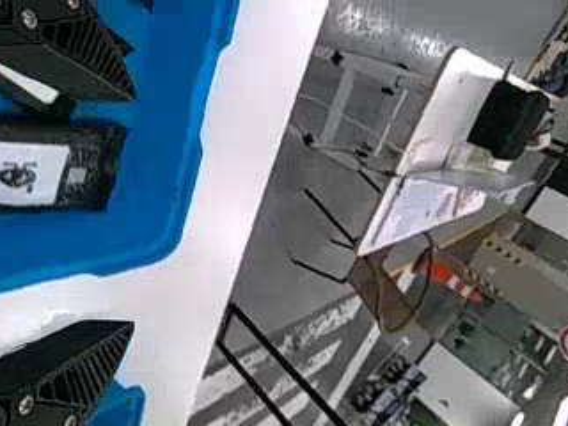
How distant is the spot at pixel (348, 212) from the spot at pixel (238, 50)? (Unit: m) About 2.31 metres
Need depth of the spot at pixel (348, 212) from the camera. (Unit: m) About 2.64 metres
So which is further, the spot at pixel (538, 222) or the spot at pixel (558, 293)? The spot at pixel (538, 222)
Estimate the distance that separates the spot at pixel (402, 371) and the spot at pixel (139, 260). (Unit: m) About 8.73 metres
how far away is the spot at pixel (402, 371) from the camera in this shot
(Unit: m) About 8.02 metres
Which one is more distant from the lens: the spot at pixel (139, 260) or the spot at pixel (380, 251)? The spot at pixel (380, 251)
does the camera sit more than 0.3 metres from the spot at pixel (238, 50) Yes
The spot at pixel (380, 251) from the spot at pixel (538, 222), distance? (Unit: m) About 7.76 metres
